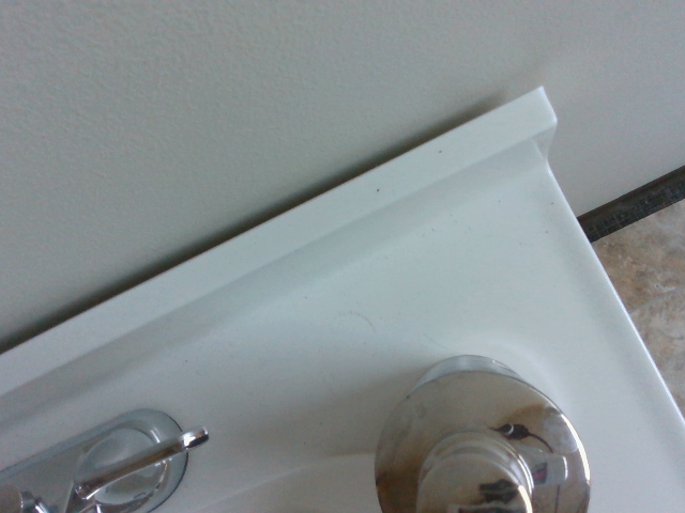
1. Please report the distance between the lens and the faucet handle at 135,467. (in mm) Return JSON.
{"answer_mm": 260}
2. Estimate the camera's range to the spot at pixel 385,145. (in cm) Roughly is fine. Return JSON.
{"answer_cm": 28}
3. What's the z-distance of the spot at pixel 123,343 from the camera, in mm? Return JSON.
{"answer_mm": 303}
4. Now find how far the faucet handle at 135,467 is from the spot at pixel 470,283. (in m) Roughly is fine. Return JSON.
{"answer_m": 0.17}
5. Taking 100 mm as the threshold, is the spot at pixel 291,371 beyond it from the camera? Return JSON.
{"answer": true}
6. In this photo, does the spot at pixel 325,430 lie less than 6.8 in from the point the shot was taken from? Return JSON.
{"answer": false}
